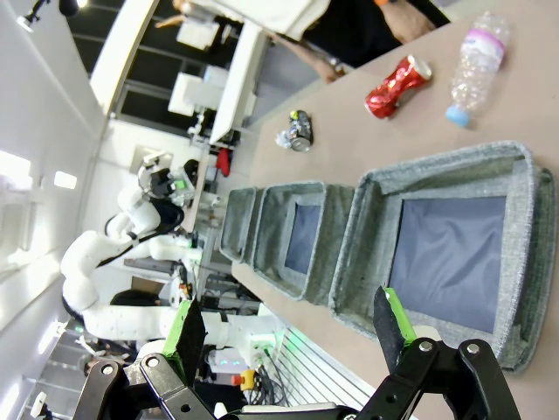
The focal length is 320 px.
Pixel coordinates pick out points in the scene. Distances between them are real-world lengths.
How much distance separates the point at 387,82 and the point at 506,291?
0.390 meters

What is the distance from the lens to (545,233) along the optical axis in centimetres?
24.3

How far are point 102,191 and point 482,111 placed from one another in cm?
614.6

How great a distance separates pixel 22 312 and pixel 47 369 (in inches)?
31.62

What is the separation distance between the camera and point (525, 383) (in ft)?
0.725

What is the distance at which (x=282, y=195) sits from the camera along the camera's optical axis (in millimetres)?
787

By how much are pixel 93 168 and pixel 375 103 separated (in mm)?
5972

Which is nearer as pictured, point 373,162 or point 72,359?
point 373,162

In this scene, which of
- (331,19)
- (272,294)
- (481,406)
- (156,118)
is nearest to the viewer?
(481,406)

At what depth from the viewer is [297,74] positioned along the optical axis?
3.135 meters

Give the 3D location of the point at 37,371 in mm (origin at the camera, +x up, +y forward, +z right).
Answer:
(-1813, 2685, -2860)

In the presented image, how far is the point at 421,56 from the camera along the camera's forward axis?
468mm

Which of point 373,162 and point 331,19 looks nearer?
point 373,162

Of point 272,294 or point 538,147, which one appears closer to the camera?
point 538,147

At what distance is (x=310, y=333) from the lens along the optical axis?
0.626 meters

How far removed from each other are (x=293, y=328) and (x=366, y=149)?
628 millimetres

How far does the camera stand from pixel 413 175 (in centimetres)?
37.8

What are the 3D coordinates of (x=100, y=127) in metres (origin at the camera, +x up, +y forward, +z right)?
(1.675, 5.063, -3.237)

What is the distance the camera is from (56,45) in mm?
2305

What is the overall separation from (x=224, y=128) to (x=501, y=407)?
2.244 meters

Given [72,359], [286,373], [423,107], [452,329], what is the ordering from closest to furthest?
[452,329], [423,107], [286,373], [72,359]

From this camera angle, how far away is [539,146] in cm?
26.4

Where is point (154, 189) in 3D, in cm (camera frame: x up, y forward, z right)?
(9.8, 101.2, -41.3)
